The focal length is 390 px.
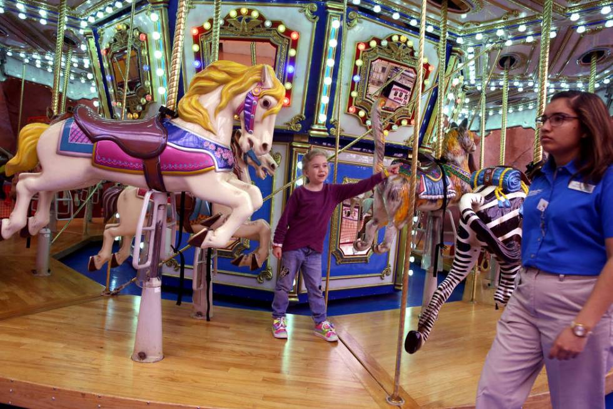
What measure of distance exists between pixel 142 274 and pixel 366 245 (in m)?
1.50

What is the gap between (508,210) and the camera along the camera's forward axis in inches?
91.0

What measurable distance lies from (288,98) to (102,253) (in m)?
2.14

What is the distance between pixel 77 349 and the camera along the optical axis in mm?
2244

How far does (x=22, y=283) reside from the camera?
140 inches

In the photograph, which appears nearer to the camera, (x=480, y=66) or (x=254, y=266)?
(x=254, y=266)

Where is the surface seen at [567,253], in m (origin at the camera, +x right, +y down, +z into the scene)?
(0.79, 0.15, 1.19)

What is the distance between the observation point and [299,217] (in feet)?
8.82

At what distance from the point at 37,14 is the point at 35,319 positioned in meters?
3.83

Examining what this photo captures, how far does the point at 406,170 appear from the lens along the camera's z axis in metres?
2.74

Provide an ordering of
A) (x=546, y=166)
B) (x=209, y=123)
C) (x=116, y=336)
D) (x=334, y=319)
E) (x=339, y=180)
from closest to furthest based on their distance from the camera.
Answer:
1. (x=546, y=166)
2. (x=209, y=123)
3. (x=116, y=336)
4. (x=334, y=319)
5. (x=339, y=180)

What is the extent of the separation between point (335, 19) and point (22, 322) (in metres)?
3.42

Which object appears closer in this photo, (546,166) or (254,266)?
(546,166)

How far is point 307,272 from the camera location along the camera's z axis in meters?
2.74

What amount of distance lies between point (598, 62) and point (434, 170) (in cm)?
362

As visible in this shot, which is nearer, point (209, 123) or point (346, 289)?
point (209, 123)

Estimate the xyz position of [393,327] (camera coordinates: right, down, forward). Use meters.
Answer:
(0.70, 0.99, 3.17)

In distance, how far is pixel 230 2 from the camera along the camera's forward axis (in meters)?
3.55

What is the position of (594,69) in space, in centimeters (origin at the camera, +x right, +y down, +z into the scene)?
(294, -137, 402)

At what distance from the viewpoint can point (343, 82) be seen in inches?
154

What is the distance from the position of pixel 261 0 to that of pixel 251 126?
2.08m

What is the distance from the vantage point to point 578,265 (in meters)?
1.17

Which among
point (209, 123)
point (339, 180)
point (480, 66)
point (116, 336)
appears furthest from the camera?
point (480, 66)
